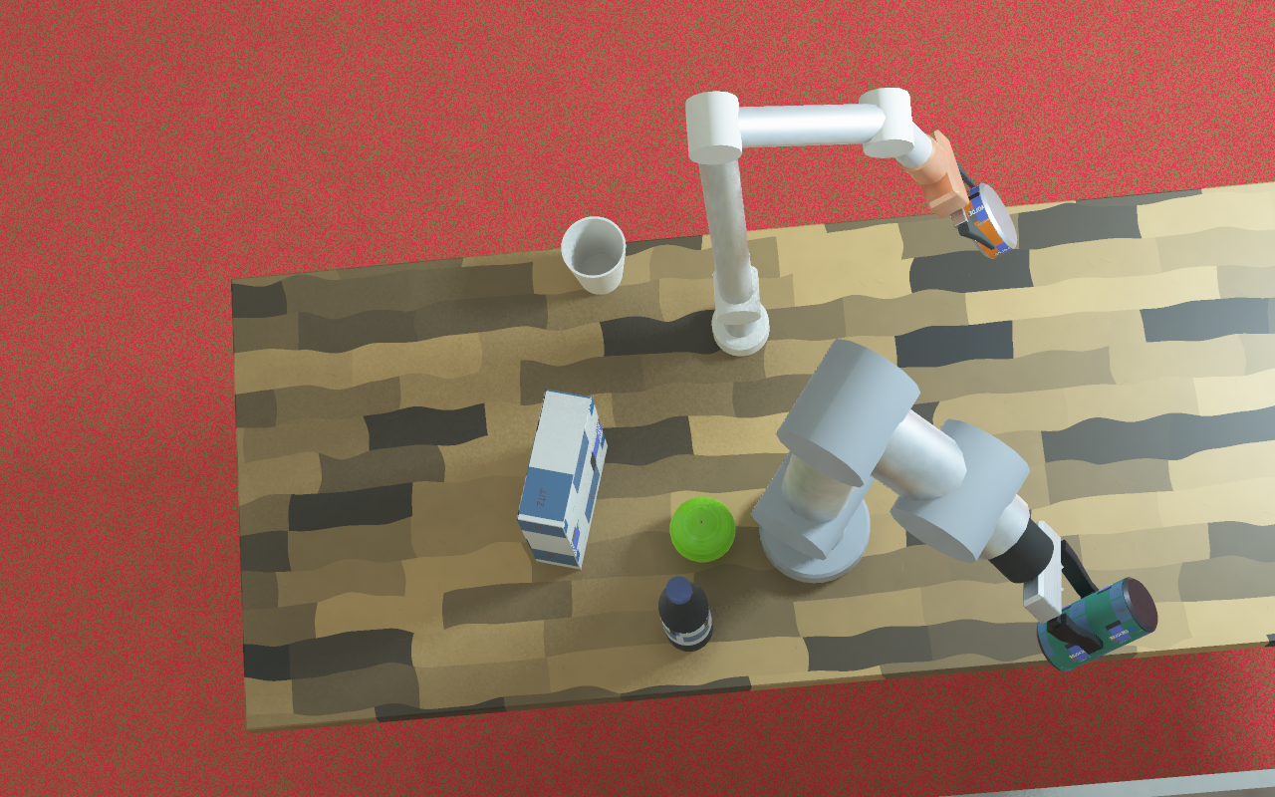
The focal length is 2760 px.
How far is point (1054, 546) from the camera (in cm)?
303.4
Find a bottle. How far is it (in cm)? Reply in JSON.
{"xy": [685, 615], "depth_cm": 327.7}
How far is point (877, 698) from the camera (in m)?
4.101
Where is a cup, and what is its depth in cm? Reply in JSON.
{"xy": [595, 253], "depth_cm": 358.2}
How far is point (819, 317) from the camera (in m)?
3.544
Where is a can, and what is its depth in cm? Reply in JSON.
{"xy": [1104, 619], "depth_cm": 302.2}
